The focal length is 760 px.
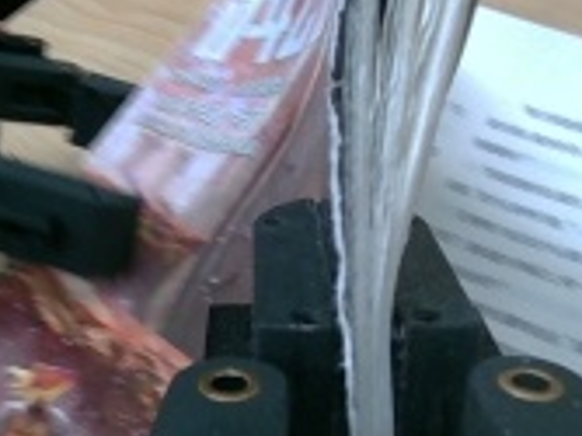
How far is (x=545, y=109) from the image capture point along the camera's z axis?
8.00 inches

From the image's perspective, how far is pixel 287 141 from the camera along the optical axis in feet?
0.61

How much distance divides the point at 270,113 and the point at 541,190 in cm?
7.0

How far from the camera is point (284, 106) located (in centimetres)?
19.4

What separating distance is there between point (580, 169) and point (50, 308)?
143 millimetres

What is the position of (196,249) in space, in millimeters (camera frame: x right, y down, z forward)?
(-23, 8, 185)

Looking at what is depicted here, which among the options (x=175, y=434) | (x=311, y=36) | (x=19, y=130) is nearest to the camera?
(x=175, y=434)

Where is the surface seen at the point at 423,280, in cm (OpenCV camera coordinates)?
(1.5, 0.7, 8.9)

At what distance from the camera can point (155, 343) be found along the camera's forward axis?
179 millimetres

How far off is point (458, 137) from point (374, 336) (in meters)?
0.14

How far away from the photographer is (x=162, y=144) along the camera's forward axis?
21.6 centimetres

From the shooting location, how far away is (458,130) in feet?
0.69

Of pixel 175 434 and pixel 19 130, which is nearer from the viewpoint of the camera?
pixel 175 434

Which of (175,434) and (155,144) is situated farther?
(155,144)

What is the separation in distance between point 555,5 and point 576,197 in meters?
0.09

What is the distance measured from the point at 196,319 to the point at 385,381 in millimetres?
99

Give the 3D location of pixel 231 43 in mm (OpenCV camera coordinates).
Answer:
(-18, -52, 224)

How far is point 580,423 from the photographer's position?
0.224 feet

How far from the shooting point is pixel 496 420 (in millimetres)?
69

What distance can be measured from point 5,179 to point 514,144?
127mm

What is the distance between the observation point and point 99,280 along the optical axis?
202 millimetres

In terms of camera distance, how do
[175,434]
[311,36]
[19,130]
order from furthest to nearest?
[19,130]
[311,36]
[175,434]
